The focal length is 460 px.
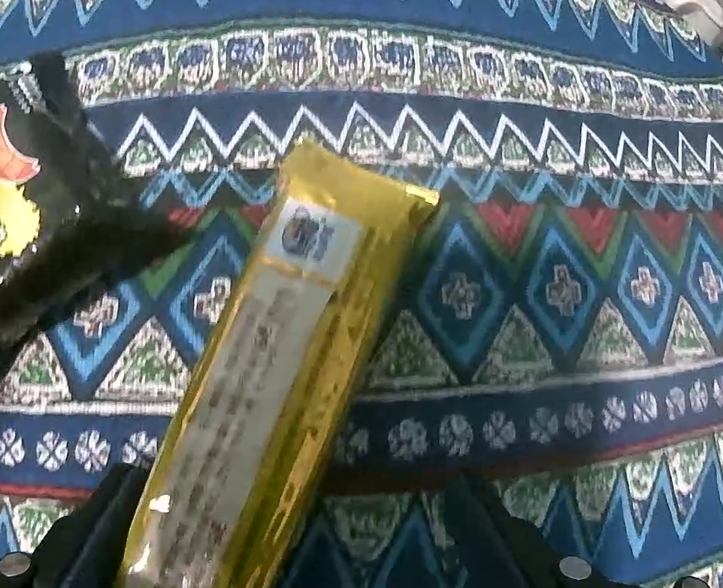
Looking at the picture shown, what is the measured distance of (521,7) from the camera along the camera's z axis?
159 mm

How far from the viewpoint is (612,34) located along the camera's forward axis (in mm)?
163

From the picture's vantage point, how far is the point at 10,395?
93mm

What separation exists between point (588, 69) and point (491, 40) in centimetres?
4.3

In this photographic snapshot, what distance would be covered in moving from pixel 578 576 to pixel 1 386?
0.140 m

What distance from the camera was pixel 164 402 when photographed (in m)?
0.100

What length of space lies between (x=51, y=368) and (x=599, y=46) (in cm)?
23.0

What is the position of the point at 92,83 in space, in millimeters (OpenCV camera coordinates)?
(-83, -72, 121)

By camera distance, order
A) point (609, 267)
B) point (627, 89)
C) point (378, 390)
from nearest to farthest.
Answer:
1. point (378, 390)
2. point (609, 267)
3. point (627, 89)

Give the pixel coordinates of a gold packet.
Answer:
(255, 393)

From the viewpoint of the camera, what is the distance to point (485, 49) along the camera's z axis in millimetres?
150

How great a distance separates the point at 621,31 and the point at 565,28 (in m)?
0.035

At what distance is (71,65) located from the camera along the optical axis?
12.1 cm

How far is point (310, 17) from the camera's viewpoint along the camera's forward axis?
14.1cm

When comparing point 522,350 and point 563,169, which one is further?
point 563,169

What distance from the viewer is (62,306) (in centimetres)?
10.2

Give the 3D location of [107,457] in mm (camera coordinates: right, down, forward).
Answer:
(-60, 38, 93)

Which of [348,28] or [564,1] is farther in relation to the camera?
[564,1]
